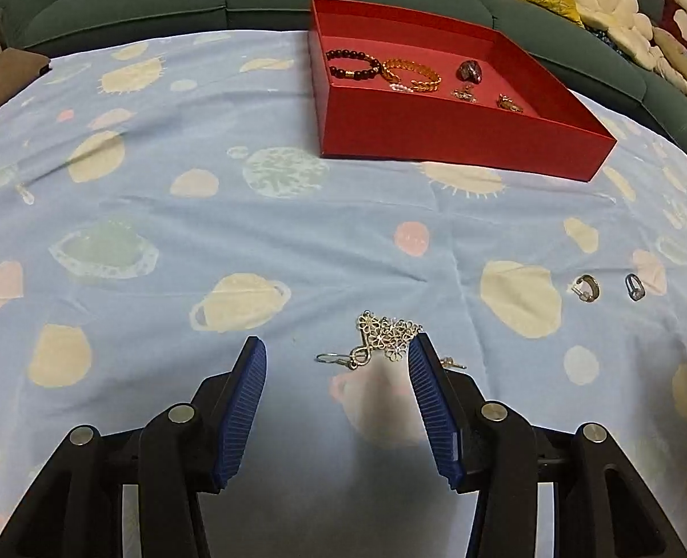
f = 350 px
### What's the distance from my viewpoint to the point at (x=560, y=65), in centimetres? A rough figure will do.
Maybe 75 cm.

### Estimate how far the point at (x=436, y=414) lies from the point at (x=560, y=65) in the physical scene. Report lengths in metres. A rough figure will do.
Straight line: 1.11 m.

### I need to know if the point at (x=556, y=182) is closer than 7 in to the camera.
nope

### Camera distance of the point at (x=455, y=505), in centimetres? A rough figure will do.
That's 11 cm.

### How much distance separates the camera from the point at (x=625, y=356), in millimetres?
159 mm, roughly.

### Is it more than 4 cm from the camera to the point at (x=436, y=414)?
yep

